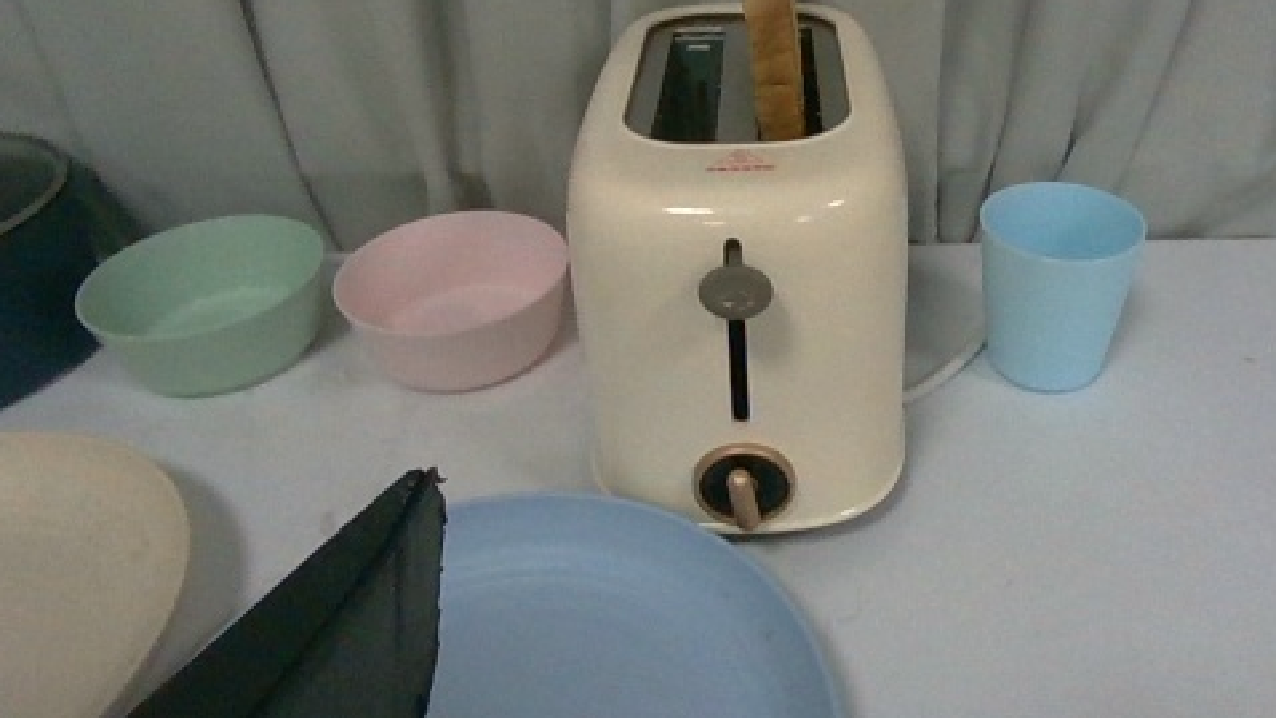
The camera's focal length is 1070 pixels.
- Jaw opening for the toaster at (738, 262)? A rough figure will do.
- Around 12 cm
